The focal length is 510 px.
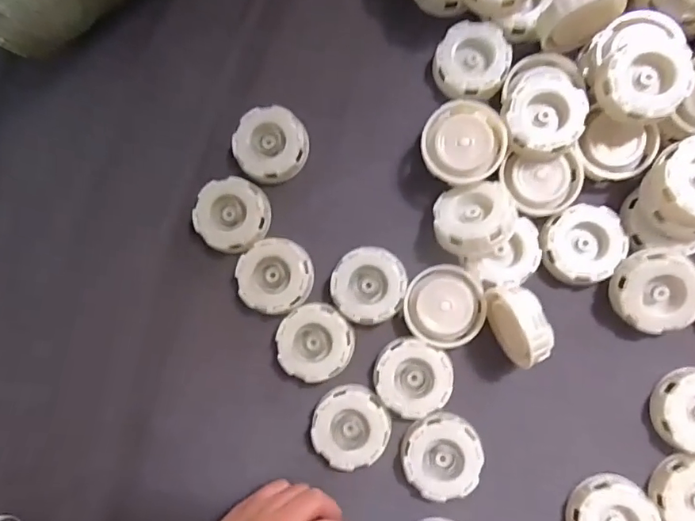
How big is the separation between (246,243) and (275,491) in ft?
0.660

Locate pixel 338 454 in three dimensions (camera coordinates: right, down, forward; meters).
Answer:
(-0.007, 0.157, 0.413)

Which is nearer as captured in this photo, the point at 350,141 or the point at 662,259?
the point at 662,259

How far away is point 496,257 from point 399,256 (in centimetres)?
8.1

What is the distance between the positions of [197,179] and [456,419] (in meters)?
0.303

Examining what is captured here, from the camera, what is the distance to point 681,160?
371mm

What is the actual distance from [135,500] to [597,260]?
449mm

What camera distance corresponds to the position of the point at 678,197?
37.0 centimetres

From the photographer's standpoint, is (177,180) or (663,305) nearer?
(663,305)

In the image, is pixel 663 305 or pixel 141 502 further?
pixel 141 502

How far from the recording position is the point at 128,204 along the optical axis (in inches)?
18.34

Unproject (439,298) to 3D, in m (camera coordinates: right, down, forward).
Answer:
(0.075, 0.031, 0.418)

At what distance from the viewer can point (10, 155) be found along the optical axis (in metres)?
0.502

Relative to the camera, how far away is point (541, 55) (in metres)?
0.428

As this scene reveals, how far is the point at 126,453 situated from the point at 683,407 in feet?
1.524

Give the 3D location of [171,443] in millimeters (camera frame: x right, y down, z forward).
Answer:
(-158, 164, 459)

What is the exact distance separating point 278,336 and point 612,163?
31.1 cm

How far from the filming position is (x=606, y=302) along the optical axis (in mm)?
418

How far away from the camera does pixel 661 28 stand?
1.273 feet

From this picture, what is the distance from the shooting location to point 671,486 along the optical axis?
1.280 ft

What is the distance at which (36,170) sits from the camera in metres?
0.492
